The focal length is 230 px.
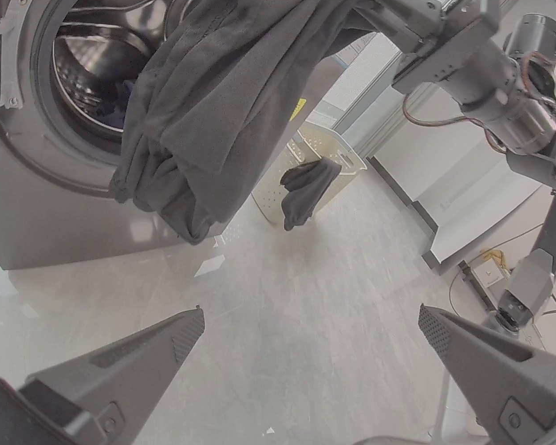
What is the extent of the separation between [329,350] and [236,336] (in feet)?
1.036

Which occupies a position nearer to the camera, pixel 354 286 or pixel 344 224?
pixel 354 286

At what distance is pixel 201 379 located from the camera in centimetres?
47.1

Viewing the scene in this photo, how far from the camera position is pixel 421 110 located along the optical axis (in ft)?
6.187

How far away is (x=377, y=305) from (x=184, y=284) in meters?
0.820

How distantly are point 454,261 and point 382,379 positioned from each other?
1341 millimetres

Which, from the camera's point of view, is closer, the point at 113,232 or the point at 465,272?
the point at 113,232

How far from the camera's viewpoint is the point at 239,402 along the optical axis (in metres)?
0.477

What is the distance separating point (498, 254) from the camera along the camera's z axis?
1.788 meters

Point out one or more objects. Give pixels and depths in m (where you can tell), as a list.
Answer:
- dark cloth (305, 189): 0.718 m
- cream laundry basket (321, 152)

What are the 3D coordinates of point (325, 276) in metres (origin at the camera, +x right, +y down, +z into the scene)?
(0.184, 0.219, 0.904)

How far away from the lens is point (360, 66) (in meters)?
1.366

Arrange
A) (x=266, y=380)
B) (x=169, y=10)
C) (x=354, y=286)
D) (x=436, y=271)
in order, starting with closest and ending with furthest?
1. (x=169, y=10)
2. (x=266, y=380)
3. (x=354, y=286)
4. (x=436, y=271)

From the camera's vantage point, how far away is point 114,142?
327 mm

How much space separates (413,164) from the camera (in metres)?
2.110

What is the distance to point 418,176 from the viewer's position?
211.2cm

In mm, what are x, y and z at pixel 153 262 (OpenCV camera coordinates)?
(-324, 108, 569)

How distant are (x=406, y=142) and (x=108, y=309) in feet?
8.495
